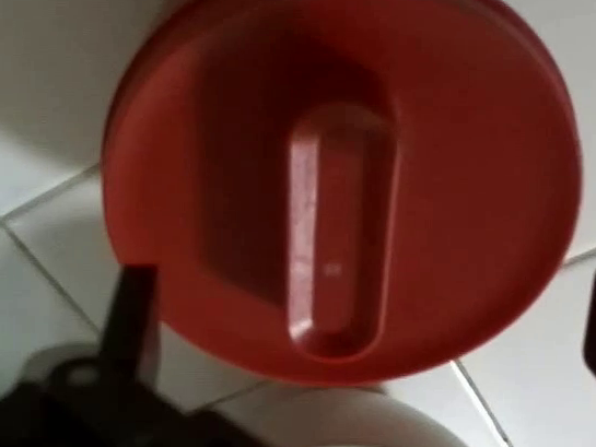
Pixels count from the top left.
Estimate the camera's range to the raised ridge at (342, 235). Round it. 19 cm
Calculate the distance from the raised ridge at (342, 235) to point (419, 213). Round it. 2 cm
Is point (247, 7) less than 42 cm away from where the picture was taken? Return a boolean. True
For this photo, is point (419, 213) or point (158, 422) closer to the camera? Point (158, 422)
What's the camera's distance to point (535, 411)? Round it. 32 cm
Which has the larger distance to the camera, point (307, 104) or point (149, 406)? Point (307, 104)
